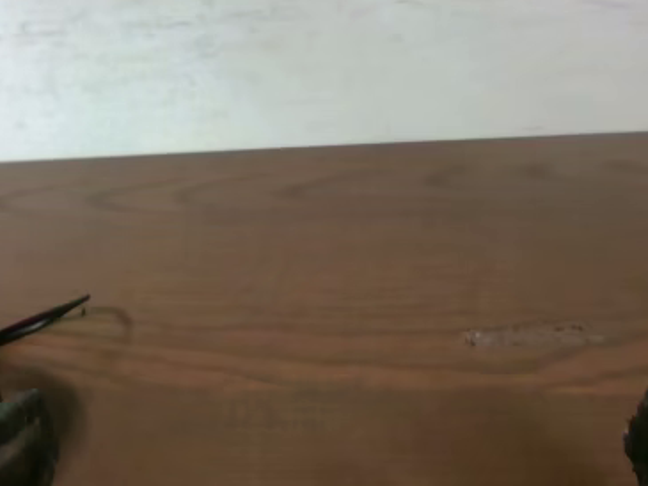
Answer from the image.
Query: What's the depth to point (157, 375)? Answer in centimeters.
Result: Approx. 35.5 cm.
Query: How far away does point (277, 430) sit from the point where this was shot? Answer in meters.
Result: Approx. 0.310 m.
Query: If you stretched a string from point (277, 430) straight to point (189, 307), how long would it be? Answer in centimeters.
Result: Approx. 13.3 cm.
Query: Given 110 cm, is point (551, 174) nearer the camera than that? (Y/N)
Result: Y.
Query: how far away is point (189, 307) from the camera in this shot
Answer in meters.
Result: Approx. 0.409 m.
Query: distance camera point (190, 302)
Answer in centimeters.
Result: Approx. 41.5 cm.
